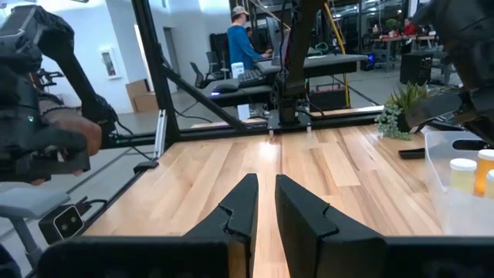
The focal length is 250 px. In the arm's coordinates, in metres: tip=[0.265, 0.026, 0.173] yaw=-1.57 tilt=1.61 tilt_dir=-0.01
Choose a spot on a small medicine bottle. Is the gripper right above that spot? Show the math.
Small medicine bottle: at (464, 166)
Spot straight below the gripper: below the image
Gap right in the image ~ 0.267 m
Gap up in the image ~ 0.202 m
Image right, in the arm's axes = (cos(yaw), sin(yaw)) = (cos(-1.57), sin(-1.57)) = (0.001, -1.000)
Image up, in the arm's axes = (-sin(yaw), cos(yaw)) = (1.000, 0.001)
Move = gap right * image right + gap up * image up = 0.267 * (0.001, -1.000) + 0.202 * (1.000, 0.001) = (0.202, -0.267) m
Target = tip + move = (0.265, 0.026) + (0.202, -0.267) = (0.467, -0.241) m
Distance to move = sqrt(0.202**2 + (-0.267)**2) = 0.335 m
Lined up (within 0.02 m)? 0.335 >= 0.02, so no
